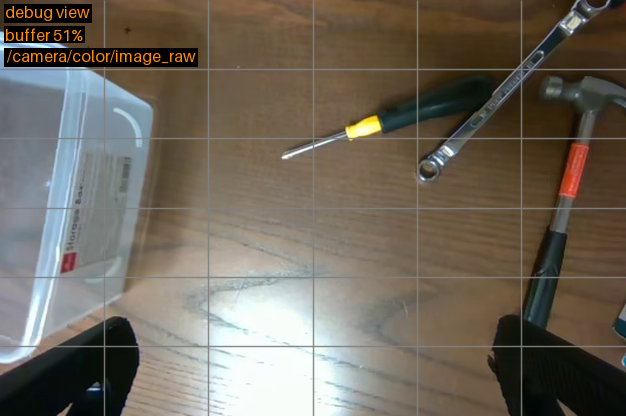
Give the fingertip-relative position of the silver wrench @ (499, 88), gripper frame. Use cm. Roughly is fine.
right 13cm, up 4cm, forward 19cm
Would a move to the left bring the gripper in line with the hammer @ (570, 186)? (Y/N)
N
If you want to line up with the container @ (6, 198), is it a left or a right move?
left
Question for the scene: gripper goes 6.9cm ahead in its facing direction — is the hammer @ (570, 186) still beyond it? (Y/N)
Y
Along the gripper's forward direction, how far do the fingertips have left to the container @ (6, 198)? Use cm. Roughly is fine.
23cm
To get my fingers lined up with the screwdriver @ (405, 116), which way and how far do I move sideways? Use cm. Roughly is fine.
right 6cm
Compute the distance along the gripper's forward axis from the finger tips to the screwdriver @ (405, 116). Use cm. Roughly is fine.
19cm
